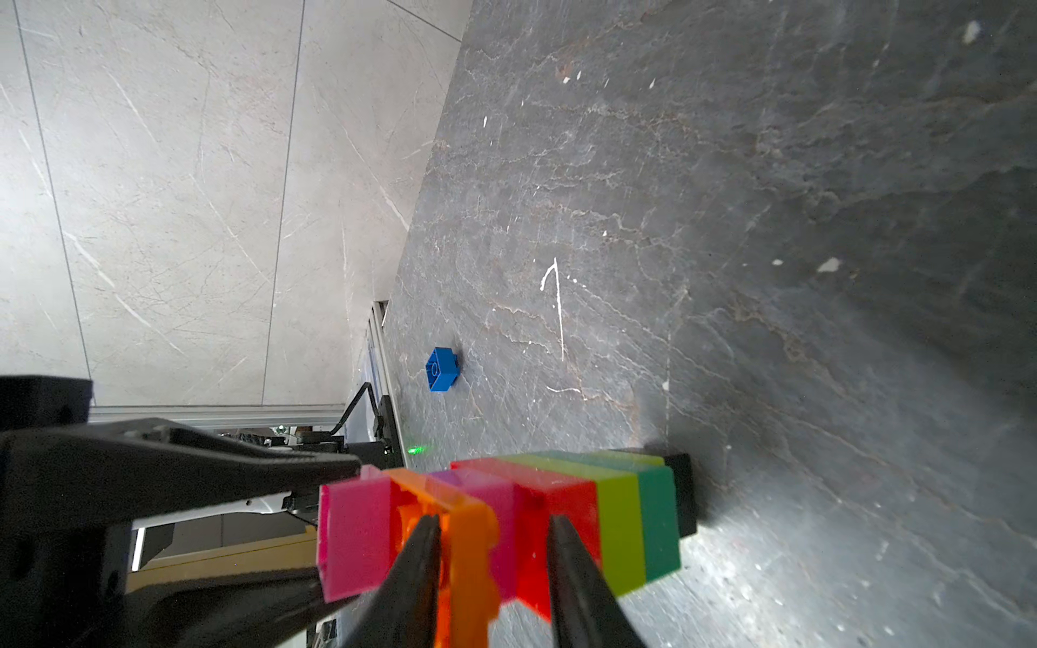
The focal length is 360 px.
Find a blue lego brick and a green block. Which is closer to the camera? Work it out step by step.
Blue lego brick: pixel (440, 368), depth ≈ 36.5 cm
Green block: pixel (617, 484), depth ≈ 12.6 cm
Compare the depths: 12.6 < 36.5
Closer to the camera: green block
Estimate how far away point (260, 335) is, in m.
0.680
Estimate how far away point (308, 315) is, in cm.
69.2
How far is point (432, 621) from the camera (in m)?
0.080
